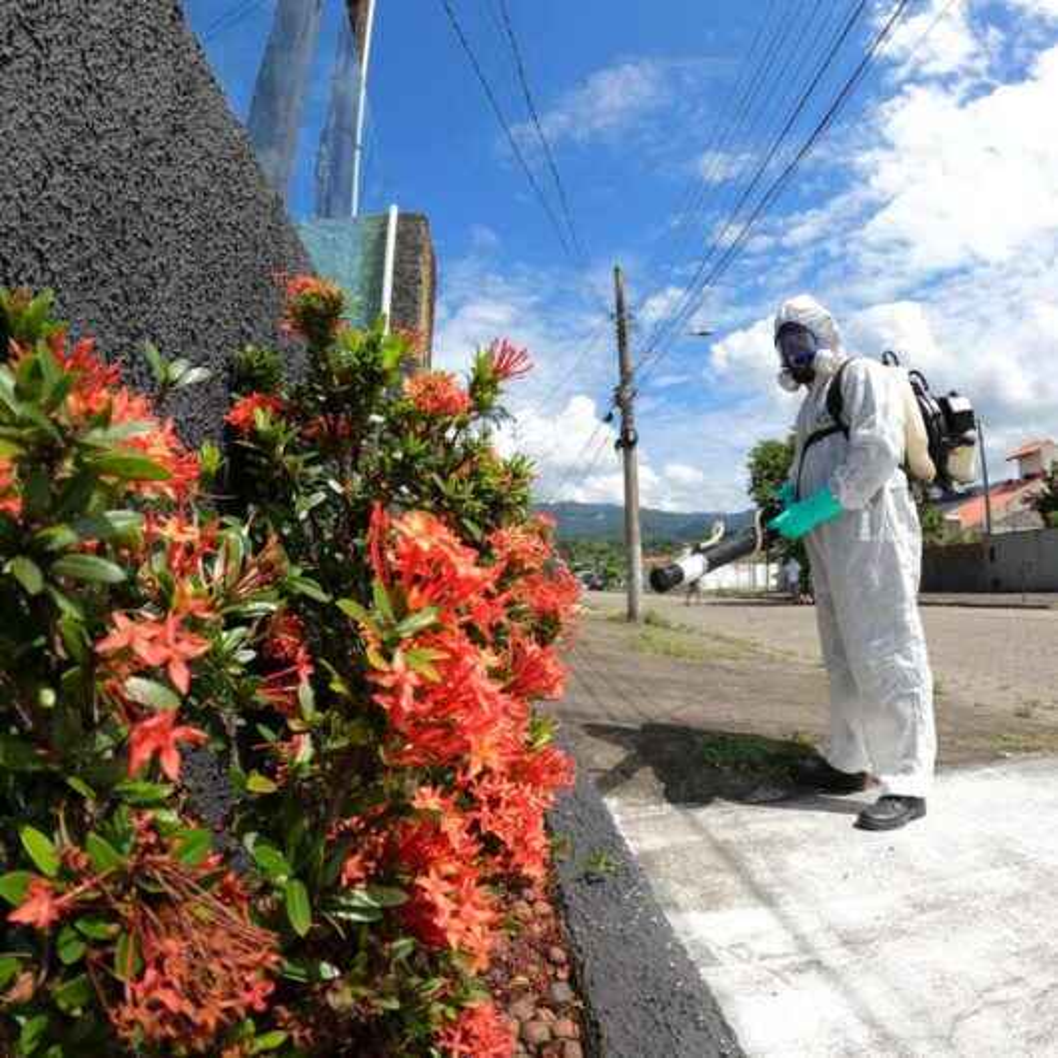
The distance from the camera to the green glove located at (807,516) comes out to 12.4ft.
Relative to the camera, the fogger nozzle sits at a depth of 13.5ft.
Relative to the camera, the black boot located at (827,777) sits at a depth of 12.9ft.
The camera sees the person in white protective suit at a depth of 12.2ft.
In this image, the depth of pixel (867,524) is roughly 12.2ft.
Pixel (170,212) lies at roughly 8.8ft from the camera.
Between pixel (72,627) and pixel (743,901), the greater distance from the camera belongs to pixel (743,901).
